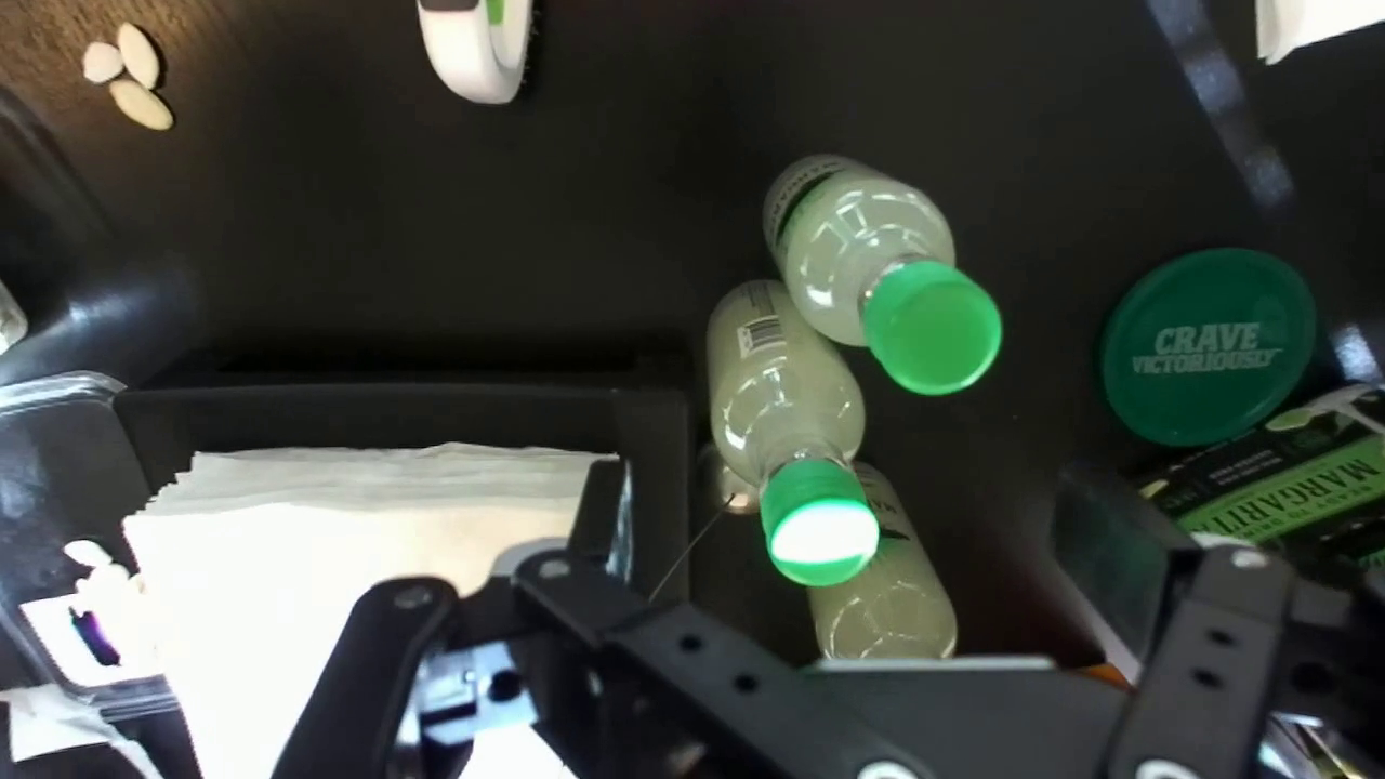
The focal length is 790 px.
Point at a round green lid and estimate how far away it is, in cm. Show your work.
Position in the image: (819, 523)
Edge pixels: (805, 460), (834, 583)
Apparent size = sqrt((834 - 805)**2 + (583 - 460)**2) = 126 px
Real size ~ 2.9 cm
Depth = focal length * real size / apparent size = 790 * 2.9 / 126 = 18.2 cm
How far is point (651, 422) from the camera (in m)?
0.299
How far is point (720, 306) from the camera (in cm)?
31.3
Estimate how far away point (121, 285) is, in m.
0.328
